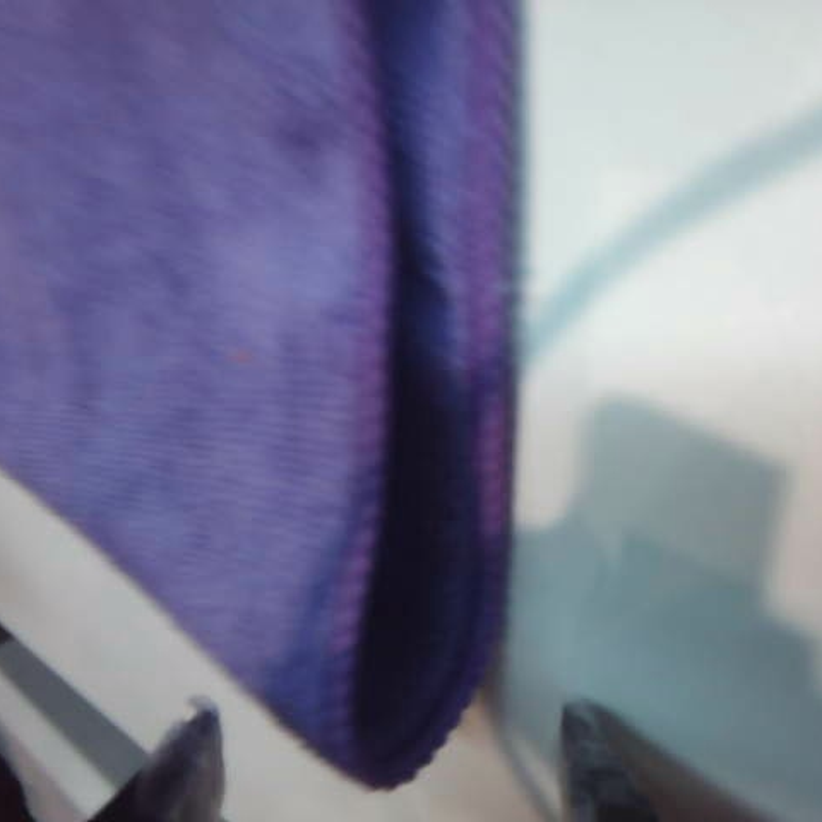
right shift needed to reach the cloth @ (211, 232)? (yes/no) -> No
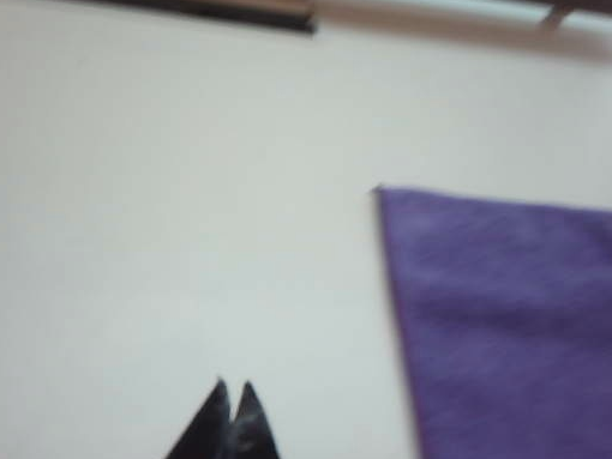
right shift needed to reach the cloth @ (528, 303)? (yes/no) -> Yes
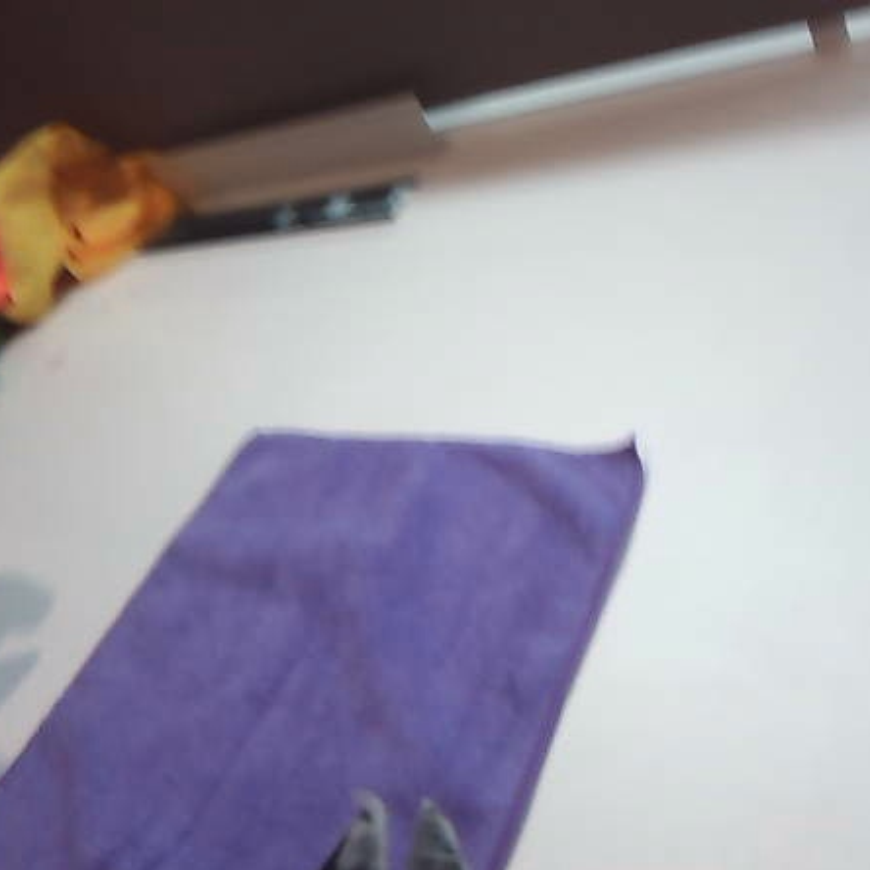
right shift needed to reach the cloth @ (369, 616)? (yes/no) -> No
